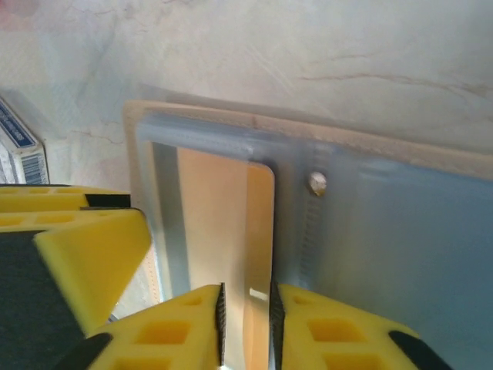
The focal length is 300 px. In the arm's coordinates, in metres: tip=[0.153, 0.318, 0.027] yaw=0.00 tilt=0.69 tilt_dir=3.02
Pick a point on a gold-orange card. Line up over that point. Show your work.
Gold-orange card: at (211, 231)
Spot straight below the gripper: (256, 292)
Error right in the image ~ -0.020 m
Error up in the image ~ 0.015 m
Image right, in the arm's axes = (cos(yaw), sin(yaw)) = (cos(0.00), sin(0.00)) = (1.000, 0.000)
Image up, in the arm's axes = (-sin(yaw), cos(yaw)) = (0.000, 1.000)
Move = error right * image right + error up * image up = -0.020 * (1.000, 0.000) + 0.015 * (0.000, 1.000) = (-0.020, 0.015) m
Goal = tip + move = (0.153, 0.318) + (-0.020, 0.015) = (0.133, 0.333) m
Distance to move = sqrt((-0.020)**2 + 0.015**2) = 0.025 m
Already lined up (within 0.02 m)? 0.025 >= 0.02, so no
